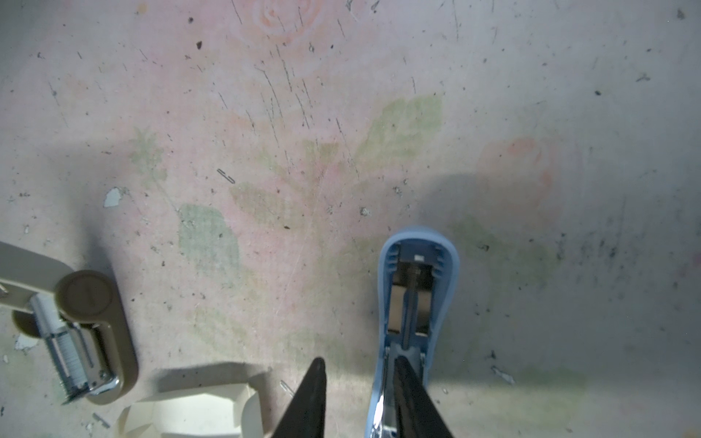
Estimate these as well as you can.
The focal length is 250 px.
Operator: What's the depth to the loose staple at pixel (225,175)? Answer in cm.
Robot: 13.6
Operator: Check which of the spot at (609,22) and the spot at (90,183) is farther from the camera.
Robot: spot at (90,183)
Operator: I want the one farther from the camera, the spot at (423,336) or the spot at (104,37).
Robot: spot at (104,37)
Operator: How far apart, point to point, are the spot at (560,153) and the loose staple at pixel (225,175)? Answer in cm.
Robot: 17.1
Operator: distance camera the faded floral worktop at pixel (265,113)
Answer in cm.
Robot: 13.5
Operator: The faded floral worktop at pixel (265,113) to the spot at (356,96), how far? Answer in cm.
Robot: 5.0
